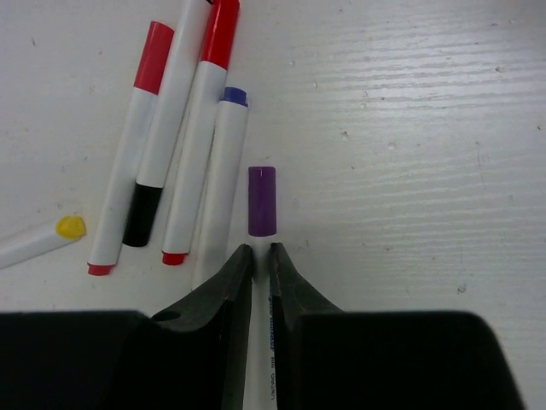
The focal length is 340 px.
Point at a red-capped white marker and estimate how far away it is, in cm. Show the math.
Position in the image: (209, 81)
Edges: (186, 128), (212, 134)
Size in pixels = sqrt((212 - 186)**2 + (134 - 128)**2) = 27 px
Real size ~ 1.2 cm
Depth = focal length * real size / size in pixels = 340 * 1.2 / 27 = 15.1 cm
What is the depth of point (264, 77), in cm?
14.9
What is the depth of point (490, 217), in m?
0.138
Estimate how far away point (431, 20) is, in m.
0.135
